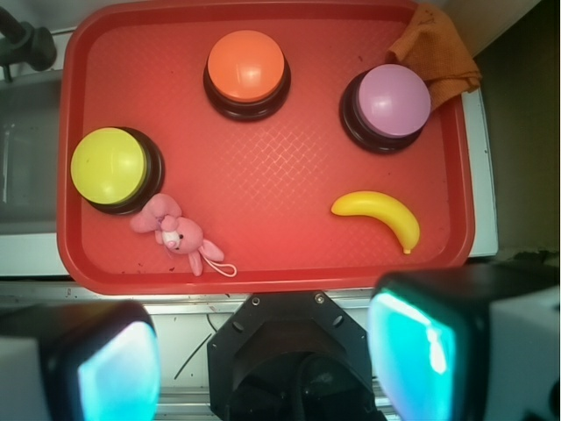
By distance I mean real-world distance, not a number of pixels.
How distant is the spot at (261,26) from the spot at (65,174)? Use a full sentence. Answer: Going straight from the spot at (65,174) to the spot at (261,26) covers 25.1 cm.
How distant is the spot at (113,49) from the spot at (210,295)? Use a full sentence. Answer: Going straight from the spot at (210,295) to the spot at (113,49) covers 27.8 cm.
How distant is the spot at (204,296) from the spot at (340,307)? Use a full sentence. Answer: Going straight from the spot at (340,307) to the spot at (204,296) covers 13.4 cm.
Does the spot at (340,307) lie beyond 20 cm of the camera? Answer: yes
